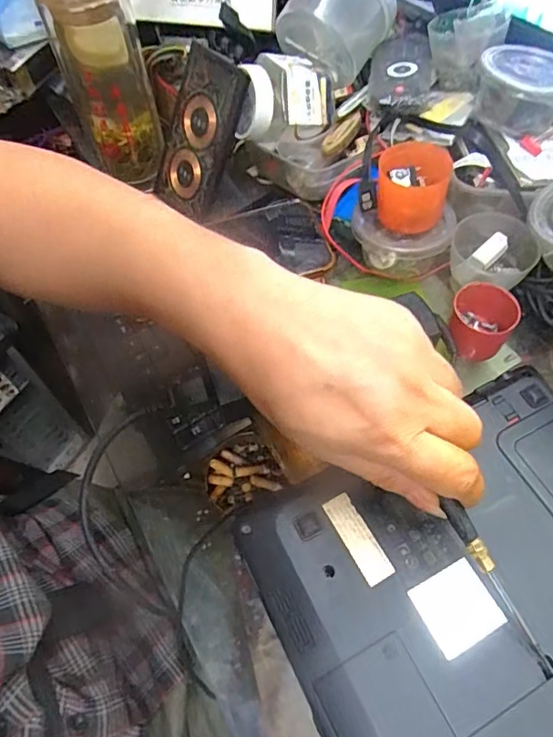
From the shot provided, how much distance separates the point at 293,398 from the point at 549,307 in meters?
0.267

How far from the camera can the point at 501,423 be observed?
0.318m

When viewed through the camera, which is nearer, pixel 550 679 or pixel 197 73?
pixel 550 679

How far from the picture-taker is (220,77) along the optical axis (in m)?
0.385

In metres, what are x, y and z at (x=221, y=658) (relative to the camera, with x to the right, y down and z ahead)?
(-0.042, 0.222, 0.399)

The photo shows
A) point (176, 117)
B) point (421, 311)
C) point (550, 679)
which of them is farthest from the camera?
point (176, 117)

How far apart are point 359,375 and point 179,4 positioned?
410 mm

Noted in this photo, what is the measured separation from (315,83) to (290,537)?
0.345 metres

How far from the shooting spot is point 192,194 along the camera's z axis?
434mm

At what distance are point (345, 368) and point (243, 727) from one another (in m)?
0.300

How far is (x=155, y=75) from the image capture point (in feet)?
1.530

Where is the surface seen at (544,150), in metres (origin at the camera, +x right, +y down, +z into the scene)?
(0.212, -0.172, 0.401)

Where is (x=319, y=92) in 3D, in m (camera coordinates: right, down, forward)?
(0.035, -0.222, 0.412)

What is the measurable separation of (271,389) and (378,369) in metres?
0.051

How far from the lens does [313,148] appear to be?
1.417ft

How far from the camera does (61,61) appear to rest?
0.528 metres

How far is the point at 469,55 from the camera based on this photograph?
421 mm

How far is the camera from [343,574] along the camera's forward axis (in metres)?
0.277

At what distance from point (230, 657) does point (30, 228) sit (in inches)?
13.25

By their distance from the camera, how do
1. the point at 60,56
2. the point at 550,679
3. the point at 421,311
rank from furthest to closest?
the point at 60,56 → the point at 421,311 → the point at 550,679

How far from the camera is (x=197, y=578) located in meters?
0.429

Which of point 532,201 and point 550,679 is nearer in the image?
point 550,679

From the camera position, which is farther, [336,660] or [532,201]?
[532,201]
